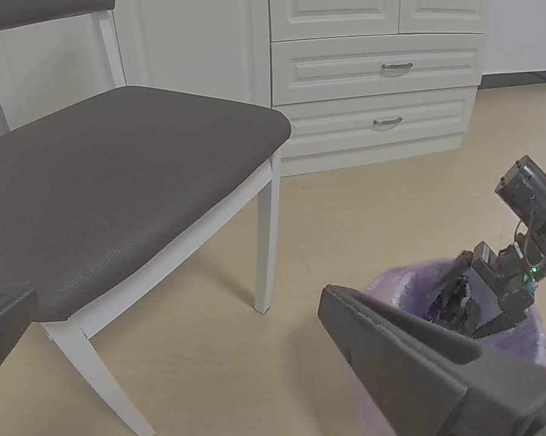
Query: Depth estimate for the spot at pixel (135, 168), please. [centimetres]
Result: 30.1 cm.
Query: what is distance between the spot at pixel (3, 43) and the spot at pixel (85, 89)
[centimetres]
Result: 26.8 cm.
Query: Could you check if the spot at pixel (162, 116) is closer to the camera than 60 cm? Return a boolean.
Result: True
